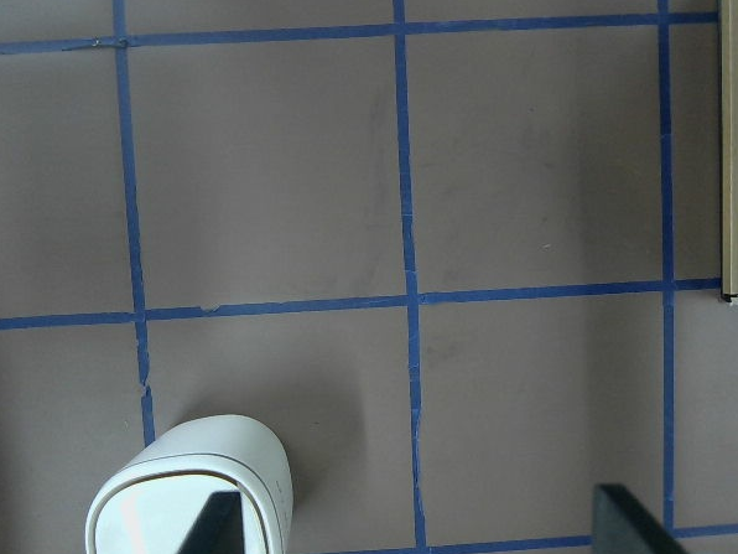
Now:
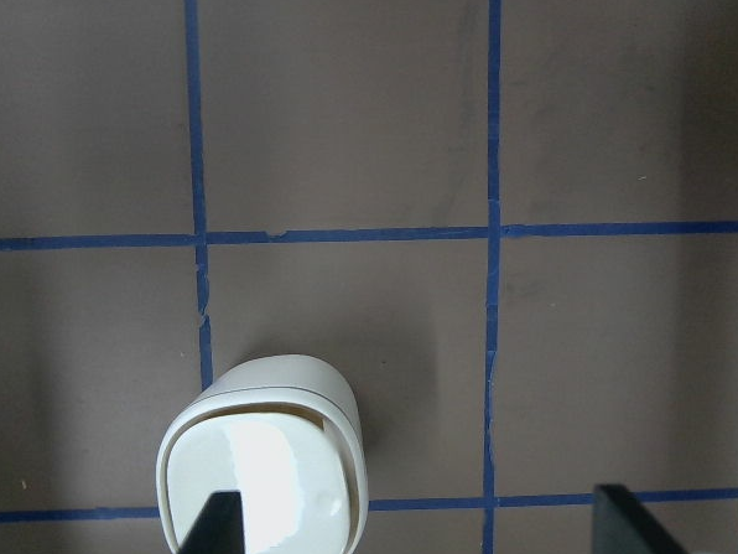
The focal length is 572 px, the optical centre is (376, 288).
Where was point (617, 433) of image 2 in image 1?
[538, 482]
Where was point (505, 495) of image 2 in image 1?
[437, 544]
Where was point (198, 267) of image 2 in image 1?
[138, 341]
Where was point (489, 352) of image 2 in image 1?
[414, 411]
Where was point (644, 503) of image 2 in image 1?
[569, 548]
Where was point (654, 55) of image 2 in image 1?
[550, 135]
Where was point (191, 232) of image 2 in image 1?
[131, 310]
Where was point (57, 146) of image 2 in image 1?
[6, 236]
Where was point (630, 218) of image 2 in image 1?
[538, 283]
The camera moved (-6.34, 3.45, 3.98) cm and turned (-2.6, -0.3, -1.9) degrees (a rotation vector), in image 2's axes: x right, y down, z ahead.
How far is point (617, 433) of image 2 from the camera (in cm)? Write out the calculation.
Same point in image 1: (538, 482)
Lens distortion: small
Corrected for the turn = (538, 482) rotated by (2.6, 0.3, 1.9) degrees = (533, 459)
Shift in x = 533 - 617 = -84 px
Pixels from centre = 533 - 376 = 157 px
Depth = (focal length * move right - pixels from centre * move ahead) / shift = (572 * (-6.34) - 157 * 3.98) / (-84) = (-3626.48 - 624.86) / (-84) = -4251.34 / (-84) = 50.6 cm
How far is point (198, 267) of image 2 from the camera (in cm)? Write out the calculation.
Same point in image 1: (138, 341)
Lens distortion: small
Corrected for the turn = (138, 341) rotated by (2.6, 0.3, 1.9) degrees = (141, 307)
Shift in x = 141 - 198 = -57 px
Pixels from centre = 141 - 376 = -235 px
Depth = (focal length * move right - pixels from centre * move ahead) / shift = (572 * (-6.34) - (-235) * 3.98) / (-57) = (-3626.48 - (-935.3)) / (-57) = -2691.18 / (-57) = 47.2 cm
